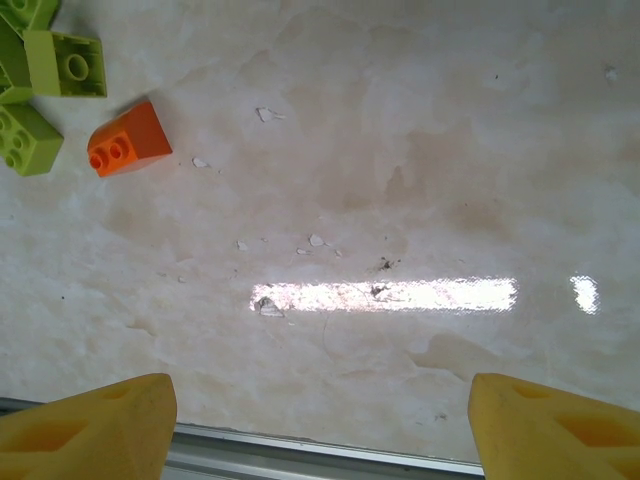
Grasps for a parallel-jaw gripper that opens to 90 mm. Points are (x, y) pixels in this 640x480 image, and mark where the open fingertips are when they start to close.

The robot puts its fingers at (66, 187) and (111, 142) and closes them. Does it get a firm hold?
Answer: No

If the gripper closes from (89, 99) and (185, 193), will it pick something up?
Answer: No

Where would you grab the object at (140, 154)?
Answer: [[121, 100], [160, 174]]

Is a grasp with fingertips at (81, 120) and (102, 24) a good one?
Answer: Yes

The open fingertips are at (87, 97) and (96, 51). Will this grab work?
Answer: No

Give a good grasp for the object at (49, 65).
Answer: [[77, 19], [88, 114]]

